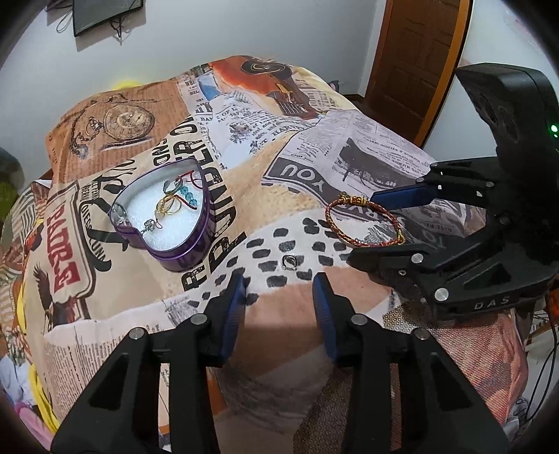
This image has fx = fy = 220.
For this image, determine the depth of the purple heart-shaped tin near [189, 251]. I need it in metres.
~0.152 m
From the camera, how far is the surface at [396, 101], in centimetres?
~150.1 cm
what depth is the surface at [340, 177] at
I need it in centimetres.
~20.2 cm
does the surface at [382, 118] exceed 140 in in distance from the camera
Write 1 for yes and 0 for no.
0
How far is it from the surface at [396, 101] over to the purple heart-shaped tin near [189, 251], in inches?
~82.4 in
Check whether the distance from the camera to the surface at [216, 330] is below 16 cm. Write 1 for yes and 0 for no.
1
